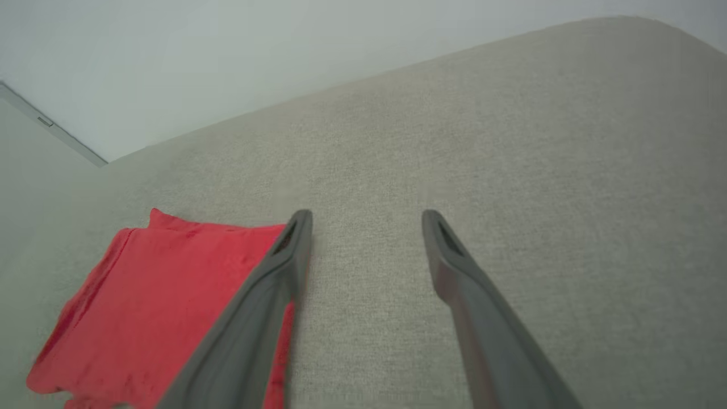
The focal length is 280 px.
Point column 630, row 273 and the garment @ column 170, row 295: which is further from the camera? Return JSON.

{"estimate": "garment @ column 170, row 295"}

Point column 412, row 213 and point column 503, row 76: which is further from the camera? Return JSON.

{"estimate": "point column 503, row 76"}

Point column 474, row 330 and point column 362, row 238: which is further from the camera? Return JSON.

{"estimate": "point column 362, row 238"}

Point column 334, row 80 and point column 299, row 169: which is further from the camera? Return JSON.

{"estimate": "point column 334, row 80"}

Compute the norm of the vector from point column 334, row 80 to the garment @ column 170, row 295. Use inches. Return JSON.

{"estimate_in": 21.5}

